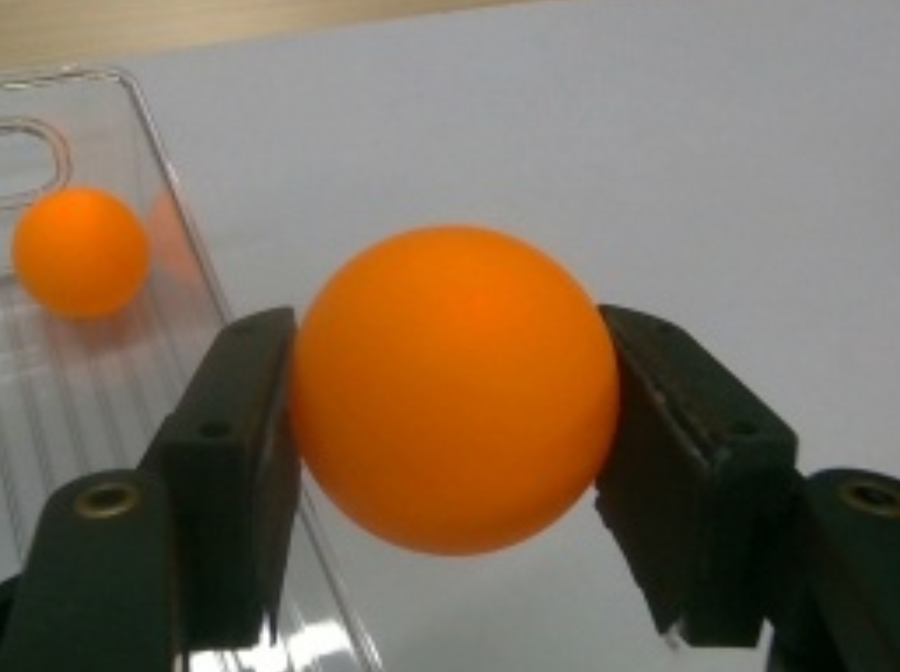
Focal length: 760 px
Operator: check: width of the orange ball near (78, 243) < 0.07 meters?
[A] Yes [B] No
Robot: [A]
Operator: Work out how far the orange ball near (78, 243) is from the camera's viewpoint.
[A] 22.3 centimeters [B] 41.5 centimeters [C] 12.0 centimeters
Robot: [A]
